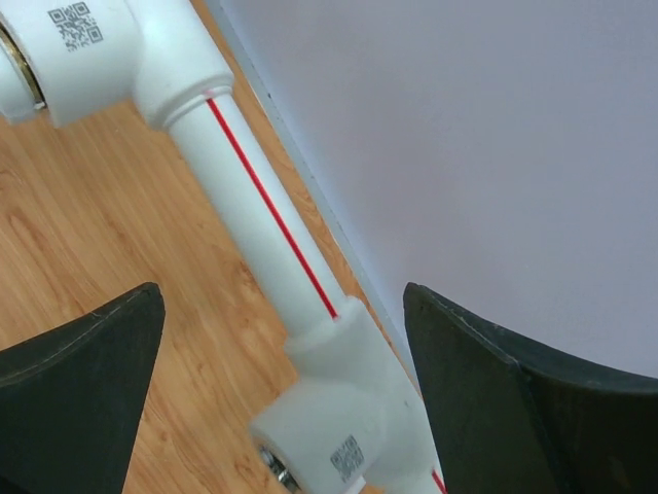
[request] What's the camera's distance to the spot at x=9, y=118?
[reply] 11.7 cm
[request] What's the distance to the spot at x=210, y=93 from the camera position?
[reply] 13.7 cm
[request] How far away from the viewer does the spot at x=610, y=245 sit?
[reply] 43.3 cm
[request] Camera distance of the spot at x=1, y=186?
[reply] 41.8 cm
